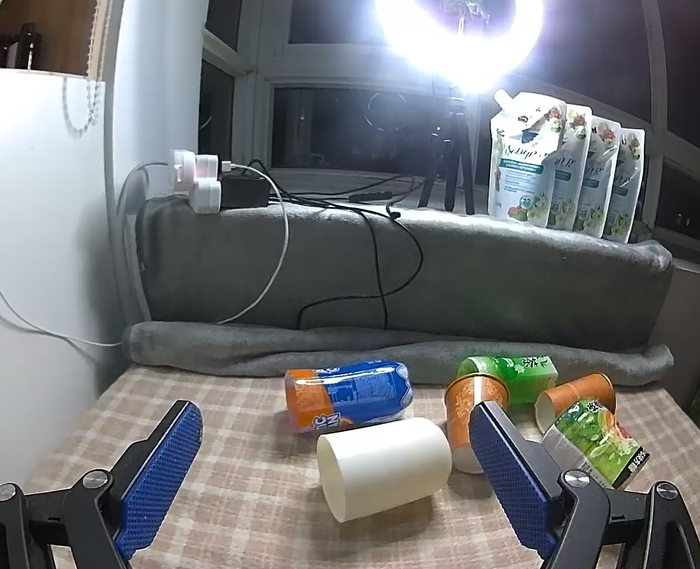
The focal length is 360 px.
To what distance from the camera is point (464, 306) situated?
45.1 cm

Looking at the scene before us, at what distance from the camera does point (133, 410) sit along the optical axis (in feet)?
1.10

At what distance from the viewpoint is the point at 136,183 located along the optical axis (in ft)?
1.54

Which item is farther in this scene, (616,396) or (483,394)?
(616,396)

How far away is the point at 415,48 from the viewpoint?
0.43m

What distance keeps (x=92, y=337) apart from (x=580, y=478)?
0.53 metres

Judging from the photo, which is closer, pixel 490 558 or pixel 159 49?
pixel 490 558

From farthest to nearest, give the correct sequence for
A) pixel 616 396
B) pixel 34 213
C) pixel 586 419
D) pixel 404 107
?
1. pixel 404 107
2. pixel 616 396
3. pixel 34 213
4. pixel 586 419

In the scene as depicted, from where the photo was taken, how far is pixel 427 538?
23.1 cm

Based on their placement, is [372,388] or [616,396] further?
[616,396]

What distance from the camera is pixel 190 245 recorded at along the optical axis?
432 millimetres

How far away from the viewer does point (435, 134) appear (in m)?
0.45

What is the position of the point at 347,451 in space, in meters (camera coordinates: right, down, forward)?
(-0.001, 0.119, 0.239)

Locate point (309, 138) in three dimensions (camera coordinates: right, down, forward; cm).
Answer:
(-13.1, -49.2, 113.7)

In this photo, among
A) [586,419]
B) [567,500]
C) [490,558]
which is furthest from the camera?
[586,419]

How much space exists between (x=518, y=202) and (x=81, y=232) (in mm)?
633

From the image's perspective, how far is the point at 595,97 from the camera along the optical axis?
100.2 cm

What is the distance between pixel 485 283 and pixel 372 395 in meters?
0.21

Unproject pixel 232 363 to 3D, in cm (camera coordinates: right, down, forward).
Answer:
(-14.5, 9.7, 42.1)

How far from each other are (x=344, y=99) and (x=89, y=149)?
0.90 meters

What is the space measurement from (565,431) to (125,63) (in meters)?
0.70

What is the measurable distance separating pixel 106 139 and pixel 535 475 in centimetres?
55.5

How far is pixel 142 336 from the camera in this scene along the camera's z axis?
0.41m
